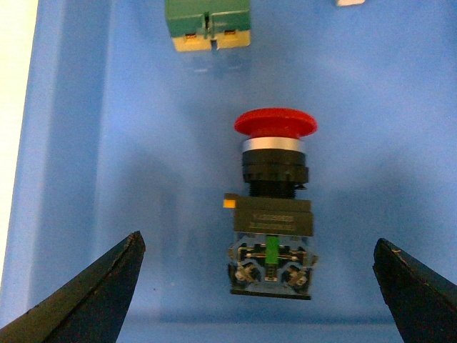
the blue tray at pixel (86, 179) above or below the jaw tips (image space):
above
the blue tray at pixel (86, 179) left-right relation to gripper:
left
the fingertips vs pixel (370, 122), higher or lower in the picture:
lower
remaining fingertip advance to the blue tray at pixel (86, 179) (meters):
0.051
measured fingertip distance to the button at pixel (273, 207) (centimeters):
1.8
